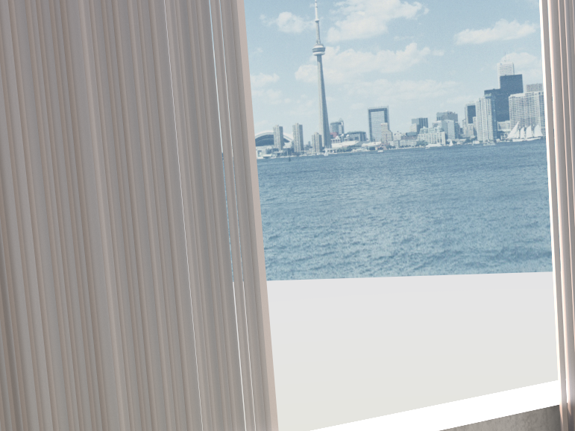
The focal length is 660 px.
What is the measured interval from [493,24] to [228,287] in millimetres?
29870

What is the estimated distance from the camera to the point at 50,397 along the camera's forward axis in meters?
1.67

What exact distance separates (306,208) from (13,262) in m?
30.3

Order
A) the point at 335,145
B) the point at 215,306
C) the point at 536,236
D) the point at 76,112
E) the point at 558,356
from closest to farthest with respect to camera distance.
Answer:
the point at 76,112
the point at 215,306
the point at 558,356
the point at 536,236
the point at 335,145

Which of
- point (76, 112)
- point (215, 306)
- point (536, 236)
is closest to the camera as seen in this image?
point (76, 112)

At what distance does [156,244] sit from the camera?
171cm

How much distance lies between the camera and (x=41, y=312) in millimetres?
1649

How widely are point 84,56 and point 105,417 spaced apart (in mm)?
899

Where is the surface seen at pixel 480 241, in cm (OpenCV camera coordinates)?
(885, 118, 2995)

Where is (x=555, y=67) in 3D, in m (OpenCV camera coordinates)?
(0.82, -0.46, 1.99)

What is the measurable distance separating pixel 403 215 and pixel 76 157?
2970 centimetres

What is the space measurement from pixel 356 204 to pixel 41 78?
29.9 m

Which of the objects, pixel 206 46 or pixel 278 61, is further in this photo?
pixel 278 61

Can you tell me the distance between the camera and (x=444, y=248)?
3041 cm

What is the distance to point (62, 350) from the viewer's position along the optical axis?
1662 mm

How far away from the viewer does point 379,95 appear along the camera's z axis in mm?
30432

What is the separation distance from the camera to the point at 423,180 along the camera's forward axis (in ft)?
99.5

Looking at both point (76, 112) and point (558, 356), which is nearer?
point (76, 112)

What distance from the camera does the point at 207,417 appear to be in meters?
1.78

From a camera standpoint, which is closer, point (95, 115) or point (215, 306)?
point (95, 115)

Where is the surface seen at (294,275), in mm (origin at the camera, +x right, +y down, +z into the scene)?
(338, 2933, 32460)

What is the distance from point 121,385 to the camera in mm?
1705

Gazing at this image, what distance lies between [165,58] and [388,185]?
29.5 meters
